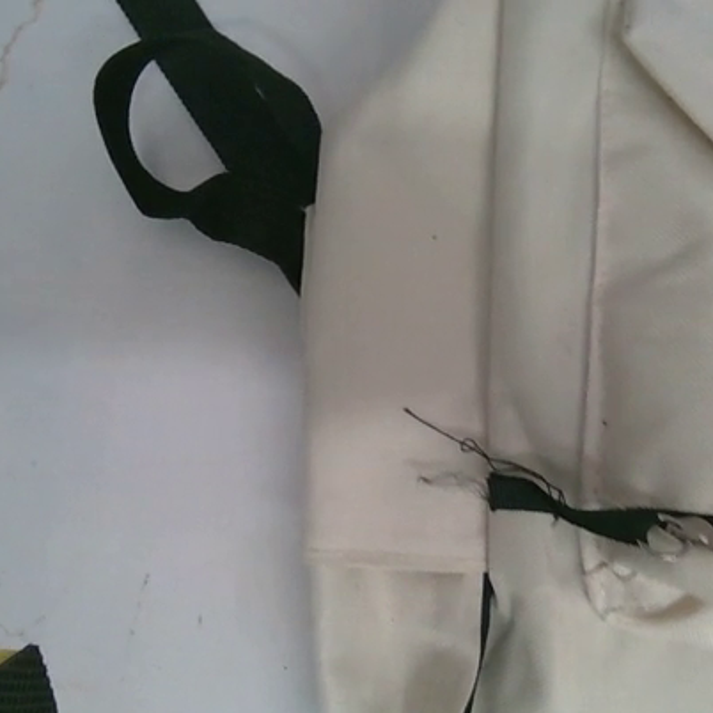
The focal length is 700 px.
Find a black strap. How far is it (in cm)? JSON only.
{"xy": [256, 116], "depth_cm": 23.6}
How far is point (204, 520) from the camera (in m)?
0.236
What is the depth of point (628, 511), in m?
0.172
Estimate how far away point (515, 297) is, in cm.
19.1
